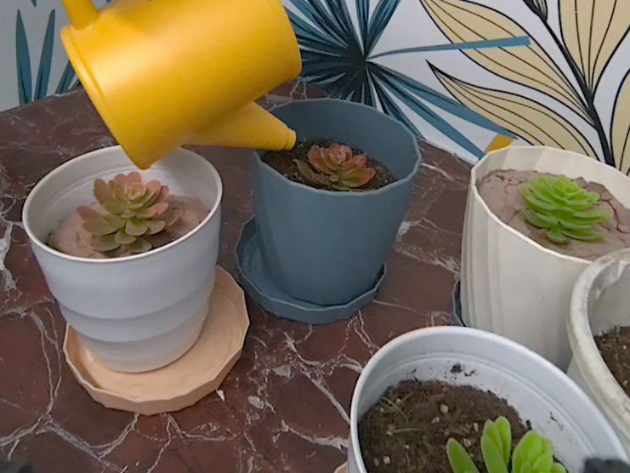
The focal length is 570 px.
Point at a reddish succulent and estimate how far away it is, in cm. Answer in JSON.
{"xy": [332, 168], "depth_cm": 45.7}
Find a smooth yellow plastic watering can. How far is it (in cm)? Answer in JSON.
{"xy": [179, 54], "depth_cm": 31.0}
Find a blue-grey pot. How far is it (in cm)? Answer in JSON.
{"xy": [327, 231], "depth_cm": 41.7}
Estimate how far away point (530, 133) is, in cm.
66.0
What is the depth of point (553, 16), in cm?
60.3
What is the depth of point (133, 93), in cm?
30.8
